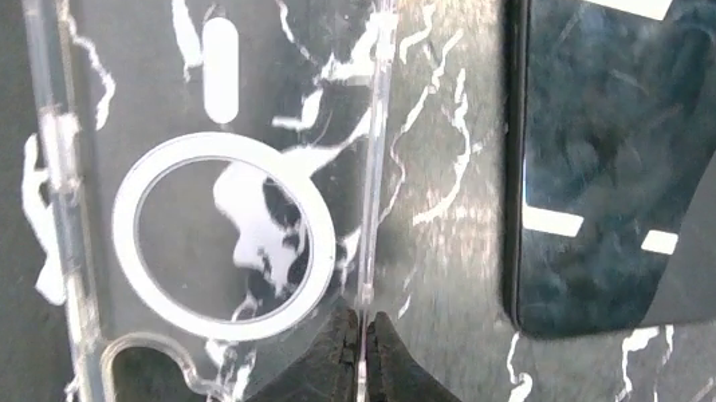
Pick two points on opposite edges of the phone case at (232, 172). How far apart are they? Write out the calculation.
Real size ≈ 8.1 cm
Endpoints: (48, 172), (380, 172)
Size in pixels = 380 - 48 = 332 px
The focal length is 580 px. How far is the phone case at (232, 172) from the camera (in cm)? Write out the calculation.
Depth = focal length * real size / size in pixels = 580 * 8.1 / 332 = 14.2 cm
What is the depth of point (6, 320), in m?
0.156
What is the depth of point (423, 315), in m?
0.170
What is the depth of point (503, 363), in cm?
18.0
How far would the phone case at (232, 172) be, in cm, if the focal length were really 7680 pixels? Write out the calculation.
Depth = focal length * real size / size in pixels = 7680 * 8.1 / 332 = 187.4 cm
